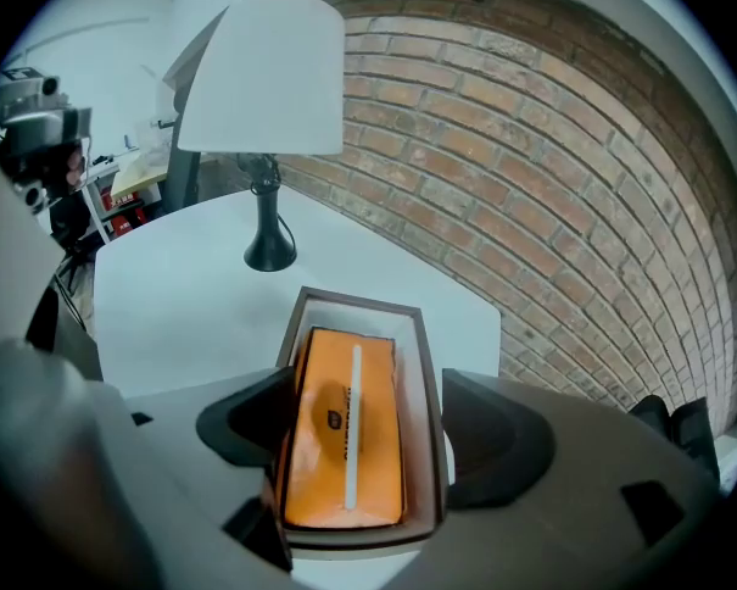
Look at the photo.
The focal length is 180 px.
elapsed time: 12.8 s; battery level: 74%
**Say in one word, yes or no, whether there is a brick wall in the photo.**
Yes

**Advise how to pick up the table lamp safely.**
Grip its dark base and keep it upright.

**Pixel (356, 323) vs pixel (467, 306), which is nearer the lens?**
pixel (356, 323)

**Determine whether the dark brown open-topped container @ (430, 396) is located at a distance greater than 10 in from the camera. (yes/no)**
no

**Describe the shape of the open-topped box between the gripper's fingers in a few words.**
A long rectangle

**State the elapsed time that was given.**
12.8 s

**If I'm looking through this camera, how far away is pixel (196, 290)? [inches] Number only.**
9.1

